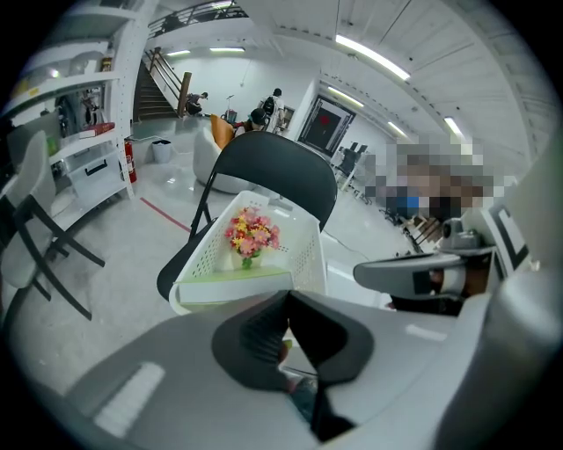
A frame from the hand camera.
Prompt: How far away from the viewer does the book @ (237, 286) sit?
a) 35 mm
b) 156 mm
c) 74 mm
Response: b

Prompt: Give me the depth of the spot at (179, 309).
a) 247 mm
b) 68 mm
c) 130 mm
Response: c

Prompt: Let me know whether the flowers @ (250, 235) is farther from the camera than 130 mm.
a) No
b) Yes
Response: b

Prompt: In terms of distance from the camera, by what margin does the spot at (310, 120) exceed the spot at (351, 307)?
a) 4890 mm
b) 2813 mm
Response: a

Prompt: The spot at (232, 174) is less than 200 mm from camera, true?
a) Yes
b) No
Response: b

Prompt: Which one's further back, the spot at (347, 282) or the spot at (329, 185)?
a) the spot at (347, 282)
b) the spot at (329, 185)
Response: a

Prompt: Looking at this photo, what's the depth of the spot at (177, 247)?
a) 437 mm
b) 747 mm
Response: b

